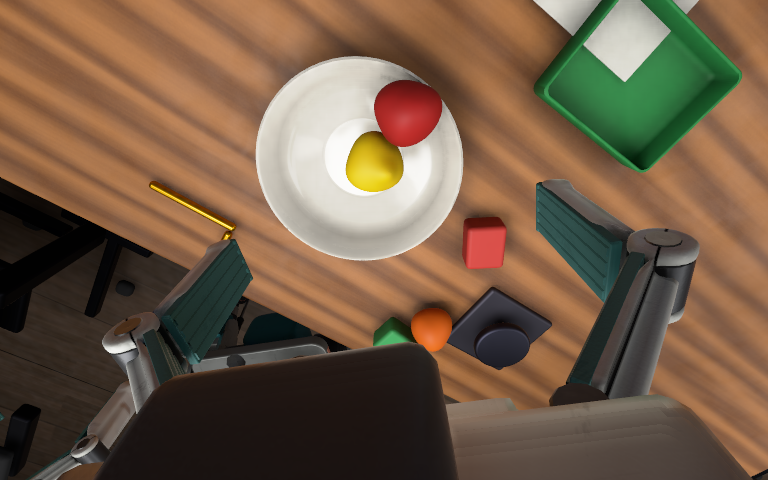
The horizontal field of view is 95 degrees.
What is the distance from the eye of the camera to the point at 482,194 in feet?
1.209

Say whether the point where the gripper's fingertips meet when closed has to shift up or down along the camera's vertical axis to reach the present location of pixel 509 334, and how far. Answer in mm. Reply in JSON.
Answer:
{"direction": "down", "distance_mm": 113}

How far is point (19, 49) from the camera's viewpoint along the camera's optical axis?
1.030ft

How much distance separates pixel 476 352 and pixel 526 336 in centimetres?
6.1

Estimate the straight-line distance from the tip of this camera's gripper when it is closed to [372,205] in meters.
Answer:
0.196

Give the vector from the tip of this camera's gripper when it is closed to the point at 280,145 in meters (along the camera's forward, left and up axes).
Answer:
(0.150, 0.095, 0.083)

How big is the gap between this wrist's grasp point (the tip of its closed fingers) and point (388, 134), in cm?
11.3

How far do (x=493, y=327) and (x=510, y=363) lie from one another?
0.060 metres

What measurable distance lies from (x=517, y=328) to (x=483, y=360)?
0.059 m

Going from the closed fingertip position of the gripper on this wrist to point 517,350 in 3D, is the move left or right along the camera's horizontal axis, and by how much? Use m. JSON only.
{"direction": "right", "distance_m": 0.159}

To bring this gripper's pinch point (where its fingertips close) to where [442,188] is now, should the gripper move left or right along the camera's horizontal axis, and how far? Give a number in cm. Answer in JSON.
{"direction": "right", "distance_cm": 5.5}

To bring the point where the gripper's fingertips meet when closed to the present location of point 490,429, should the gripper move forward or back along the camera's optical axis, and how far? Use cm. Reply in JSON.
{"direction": "back", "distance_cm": 12.5}

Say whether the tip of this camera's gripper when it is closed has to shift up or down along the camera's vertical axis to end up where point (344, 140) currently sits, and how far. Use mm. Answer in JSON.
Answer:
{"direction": "up", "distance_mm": 92}

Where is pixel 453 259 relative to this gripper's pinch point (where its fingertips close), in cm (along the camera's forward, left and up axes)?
(23.3, -8.0, -2.6)

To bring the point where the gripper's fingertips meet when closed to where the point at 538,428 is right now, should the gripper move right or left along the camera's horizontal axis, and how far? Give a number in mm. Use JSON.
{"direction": "right", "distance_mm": 20}

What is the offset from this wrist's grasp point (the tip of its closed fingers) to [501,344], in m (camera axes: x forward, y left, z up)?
(0.245, -0.139, -0.127)

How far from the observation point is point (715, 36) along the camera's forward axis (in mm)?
298

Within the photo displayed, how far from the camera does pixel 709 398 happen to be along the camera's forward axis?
0.505 m

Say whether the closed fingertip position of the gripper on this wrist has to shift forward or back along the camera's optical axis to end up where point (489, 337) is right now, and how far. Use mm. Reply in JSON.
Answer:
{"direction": "forward", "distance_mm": 240}

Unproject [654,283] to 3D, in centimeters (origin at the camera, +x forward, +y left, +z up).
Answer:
(9.8, -7.5, -1.2)
